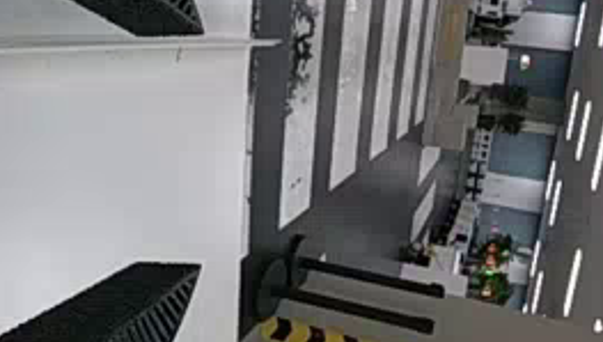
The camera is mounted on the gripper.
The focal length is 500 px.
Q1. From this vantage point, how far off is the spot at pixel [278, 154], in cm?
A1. 254.7 centimetres

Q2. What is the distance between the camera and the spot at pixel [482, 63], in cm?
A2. 816.0 centimetres

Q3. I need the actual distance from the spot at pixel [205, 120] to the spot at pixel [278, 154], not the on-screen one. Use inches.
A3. 77.3 inches

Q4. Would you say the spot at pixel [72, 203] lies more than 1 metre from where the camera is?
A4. no

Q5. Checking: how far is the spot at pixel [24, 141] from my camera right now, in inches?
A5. 15.3 inches

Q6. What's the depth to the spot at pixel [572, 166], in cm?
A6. 1015.0 centimetres

